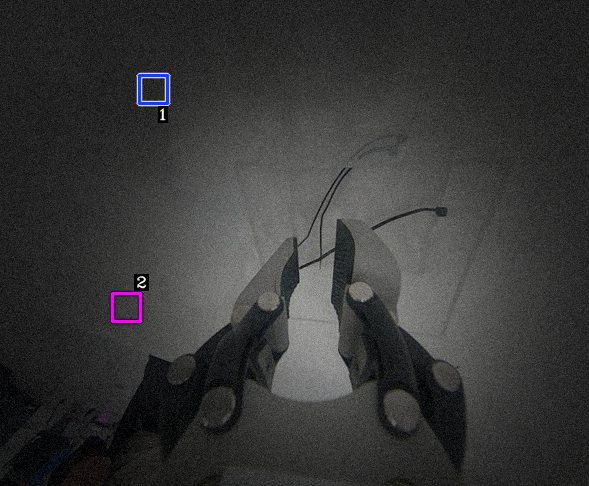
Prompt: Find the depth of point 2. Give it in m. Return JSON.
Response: {"result_m": 0.267}

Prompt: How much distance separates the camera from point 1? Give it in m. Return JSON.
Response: {"result_m": 0.124}

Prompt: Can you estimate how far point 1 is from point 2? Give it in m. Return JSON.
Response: {"result_m": 0.228}

